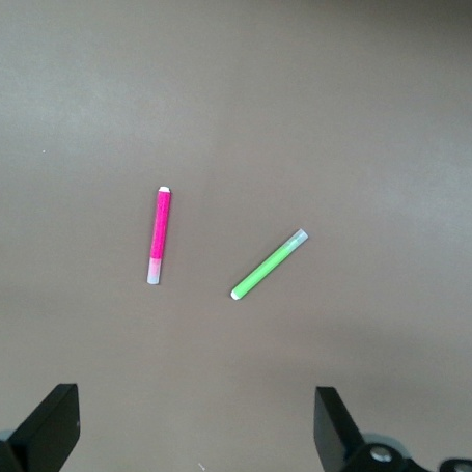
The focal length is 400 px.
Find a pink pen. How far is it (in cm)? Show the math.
Location: (164, 192)
Endpoints: (153, 284), (165, 187)
Size in the image = √((165 − 153)² + (284 − 187)²) = 98 px
Physical size ≈ 13.4 cm
Depth = focal length × physical size / size in the image = 400 × 13.4 / 98 = 54.7 cm
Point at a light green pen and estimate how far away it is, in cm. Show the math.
Location: (300, 238)
Endpoints: (232, 297), (305, 232)
Size in the image = √((305 − 232)² + (297 − 232)²) = 98 px
Physical size ≈ 13.3 cm
Depth = focal length × physical size / size in the image = 400 × 13.3 / 98 = 54.3 cm
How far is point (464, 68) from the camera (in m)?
0.521
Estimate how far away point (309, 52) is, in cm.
52.0
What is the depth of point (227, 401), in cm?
58.3
